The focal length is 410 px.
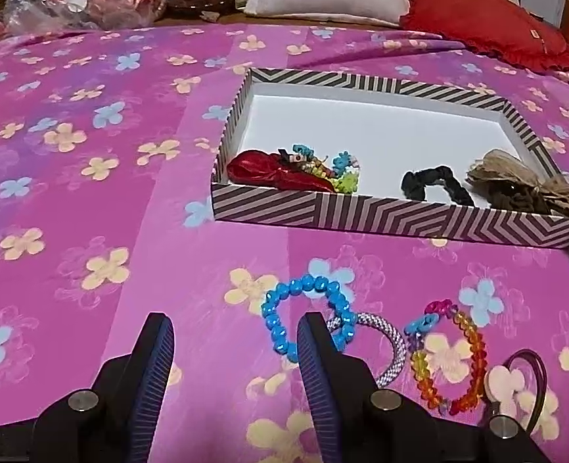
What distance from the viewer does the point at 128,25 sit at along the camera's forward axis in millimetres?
738

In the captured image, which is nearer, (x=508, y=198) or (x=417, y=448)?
(x=417, y=448)

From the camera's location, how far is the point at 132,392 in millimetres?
79

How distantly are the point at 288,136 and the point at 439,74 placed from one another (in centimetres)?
32.8

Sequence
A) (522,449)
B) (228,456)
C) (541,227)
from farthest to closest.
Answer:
(541,227), (228,456), (522,449)

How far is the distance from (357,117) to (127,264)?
295 millimetres

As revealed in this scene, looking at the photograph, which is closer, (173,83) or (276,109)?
(276,109)

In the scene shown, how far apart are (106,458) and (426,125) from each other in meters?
0.452

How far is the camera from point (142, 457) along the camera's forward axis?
0.073 metres

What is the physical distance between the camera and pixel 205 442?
0.630 feet

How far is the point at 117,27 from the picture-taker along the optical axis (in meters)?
0.747

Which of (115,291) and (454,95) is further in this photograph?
(454,95)

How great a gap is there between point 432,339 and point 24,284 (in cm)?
29.0

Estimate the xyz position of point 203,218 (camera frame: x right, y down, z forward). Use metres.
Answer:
(-0.064, -0.010, 0.314)

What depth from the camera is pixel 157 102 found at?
0.438 m

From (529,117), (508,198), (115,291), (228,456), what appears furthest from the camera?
(529,117)

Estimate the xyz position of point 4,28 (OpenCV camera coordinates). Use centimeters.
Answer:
(-63.6, -47.4, 68.4)

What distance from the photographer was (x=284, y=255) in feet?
0.957

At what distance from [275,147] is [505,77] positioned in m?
0.493

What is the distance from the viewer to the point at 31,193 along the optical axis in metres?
0.330

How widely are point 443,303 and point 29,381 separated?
272 millimetres

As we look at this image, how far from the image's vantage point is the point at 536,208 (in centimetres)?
30.1

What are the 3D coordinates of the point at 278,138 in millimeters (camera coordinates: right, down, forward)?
(-5, -93, 400)
